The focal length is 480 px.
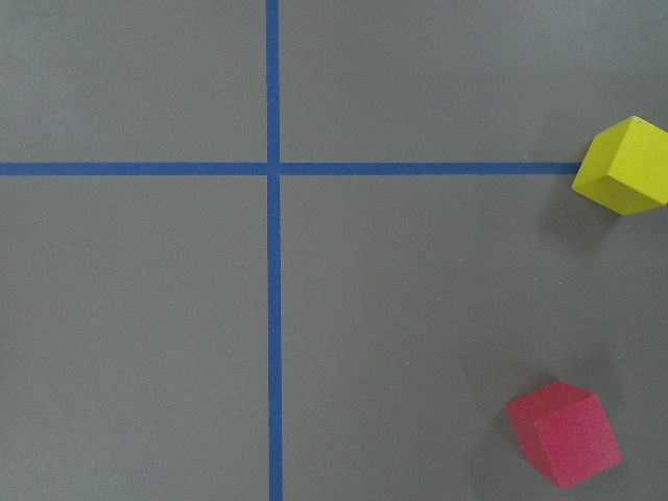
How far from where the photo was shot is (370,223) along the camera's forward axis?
38.5cm

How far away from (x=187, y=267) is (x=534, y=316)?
10.92 inches

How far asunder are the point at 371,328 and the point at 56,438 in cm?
25.1

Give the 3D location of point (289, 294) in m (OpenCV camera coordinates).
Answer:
(-0.035, 0.033, 0.378)

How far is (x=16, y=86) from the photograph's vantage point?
0.38 metres

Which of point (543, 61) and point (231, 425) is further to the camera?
point (543, 61)

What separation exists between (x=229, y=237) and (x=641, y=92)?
0.36 m

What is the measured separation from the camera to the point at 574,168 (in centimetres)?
39.7

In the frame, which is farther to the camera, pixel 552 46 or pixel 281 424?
pixel 552 46

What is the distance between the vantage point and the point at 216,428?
0.37m

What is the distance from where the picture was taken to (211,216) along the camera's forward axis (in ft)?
1.24

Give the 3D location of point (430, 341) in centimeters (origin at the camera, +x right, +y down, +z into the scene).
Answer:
(7.6, 7.0, 38.2)

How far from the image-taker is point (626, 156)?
1.139 ft

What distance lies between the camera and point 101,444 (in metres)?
0.36

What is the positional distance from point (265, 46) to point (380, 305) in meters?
0.23

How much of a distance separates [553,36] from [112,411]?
46.3cm

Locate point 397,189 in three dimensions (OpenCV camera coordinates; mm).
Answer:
(50, -51, 387)

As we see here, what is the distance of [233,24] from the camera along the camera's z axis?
15.24 inches

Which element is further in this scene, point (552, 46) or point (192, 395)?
point (552, 46)

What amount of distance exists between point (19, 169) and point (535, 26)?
42.9 centimetres

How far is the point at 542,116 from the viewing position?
398 millimetres
